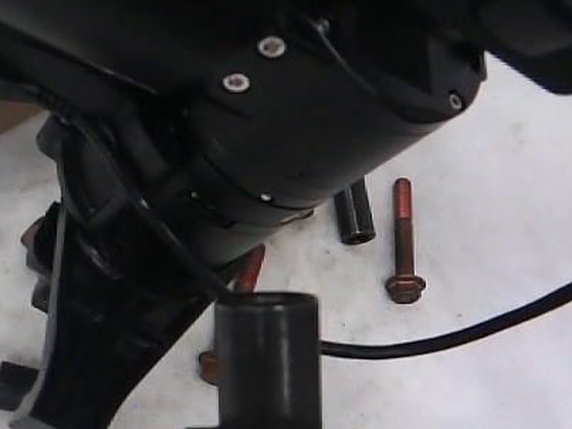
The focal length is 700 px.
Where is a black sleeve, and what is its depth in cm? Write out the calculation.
Position in the image: (270, 382)
Opposite edges: (219, 403), (321, 399)
Apparent span = √((321 − 219)² + (403 − 399)²) = 102 px
Real span ≈ 1.7 cm
Distance from the camera = focal length × real span / apparent span = 700 × 1.7 / 102 = 11.7 cm
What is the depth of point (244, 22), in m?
0.128
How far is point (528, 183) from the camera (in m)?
0.433
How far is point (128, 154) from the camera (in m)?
0.171
